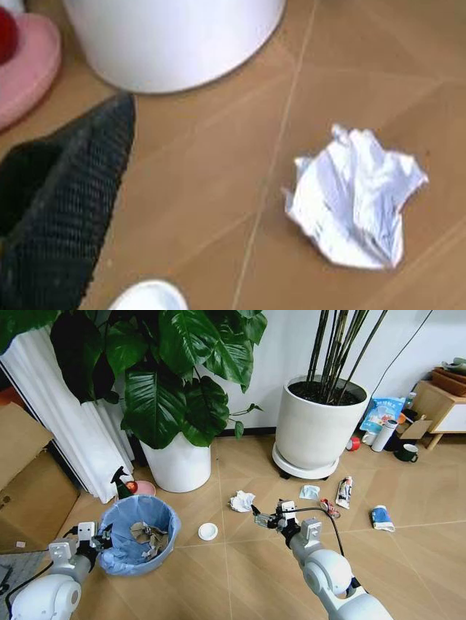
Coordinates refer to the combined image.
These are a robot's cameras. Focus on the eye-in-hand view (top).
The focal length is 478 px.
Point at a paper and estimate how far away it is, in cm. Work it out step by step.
Location: (351, 199)
Opposite edges: (296, 179), (402, 214)
Size in the image = √((402 − 296)² + (214 − 179)²) = 112 px
Actual size ≈ 11.5 cm
Depth = focal length × actual size ÷ size in the image = 478 × 11.5 ÷ 112 = 49.1 cm
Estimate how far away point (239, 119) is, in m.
0.66
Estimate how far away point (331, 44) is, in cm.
73.0
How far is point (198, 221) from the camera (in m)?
0.57
